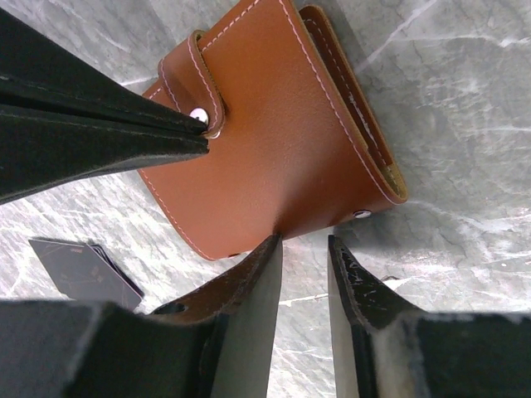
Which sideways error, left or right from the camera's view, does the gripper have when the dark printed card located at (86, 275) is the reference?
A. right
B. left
A
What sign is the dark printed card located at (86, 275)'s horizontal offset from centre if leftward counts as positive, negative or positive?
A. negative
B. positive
B
